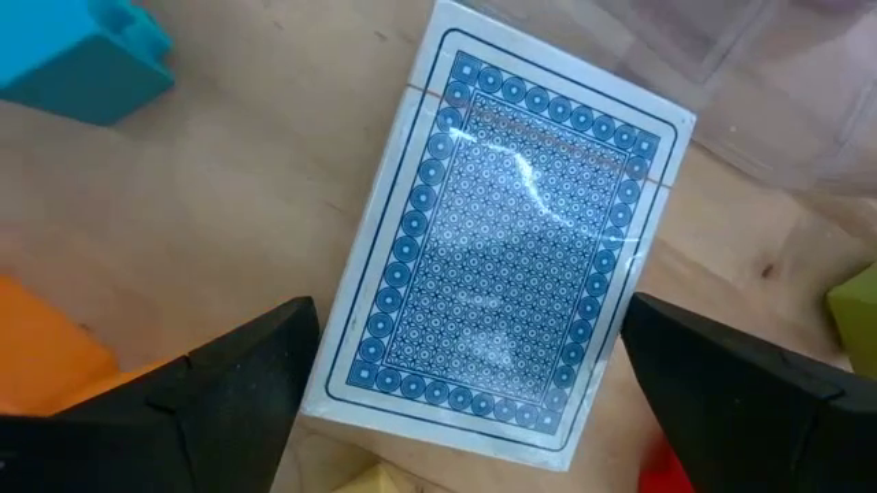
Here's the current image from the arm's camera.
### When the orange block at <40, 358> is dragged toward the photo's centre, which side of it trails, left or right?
left

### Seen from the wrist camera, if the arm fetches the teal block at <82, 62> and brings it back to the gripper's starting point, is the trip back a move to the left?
no

